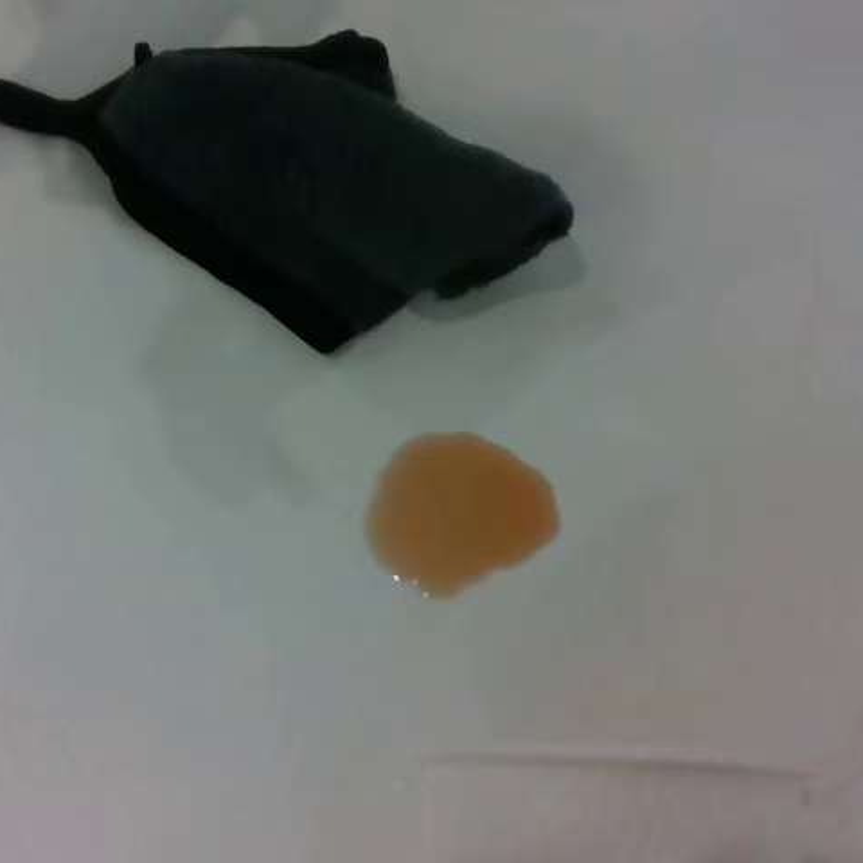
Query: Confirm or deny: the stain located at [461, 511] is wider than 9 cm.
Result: no
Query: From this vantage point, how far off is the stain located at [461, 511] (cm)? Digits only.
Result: 26.3
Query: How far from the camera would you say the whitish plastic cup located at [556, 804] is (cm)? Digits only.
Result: 23.3
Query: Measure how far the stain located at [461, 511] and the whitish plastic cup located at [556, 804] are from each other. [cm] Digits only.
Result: 6.9
